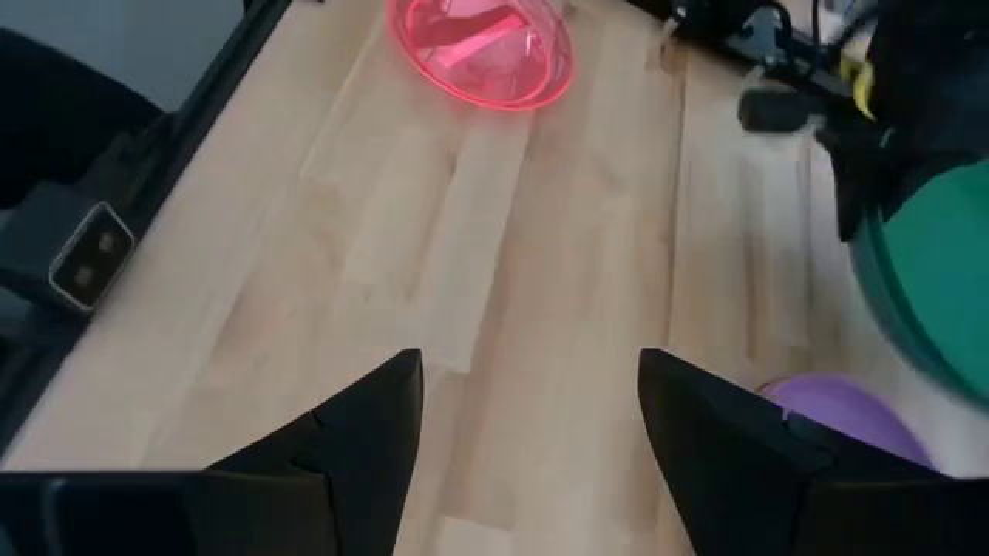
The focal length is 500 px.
Is the pink plate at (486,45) further left than the gripper is? -> yep
how far ahead of the gripper tips is the pink plate along its axis
Reply in plain English. -> 35.4 cm from the fingertips.
